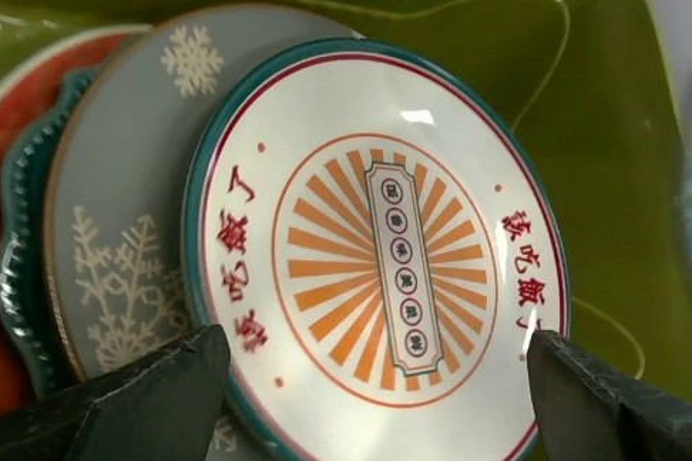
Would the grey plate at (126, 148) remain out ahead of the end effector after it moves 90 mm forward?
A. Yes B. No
B
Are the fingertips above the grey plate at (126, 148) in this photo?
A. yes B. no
B
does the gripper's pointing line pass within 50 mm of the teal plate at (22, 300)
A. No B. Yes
A
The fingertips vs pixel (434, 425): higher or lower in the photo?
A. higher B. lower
A
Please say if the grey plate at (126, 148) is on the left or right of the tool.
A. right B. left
B
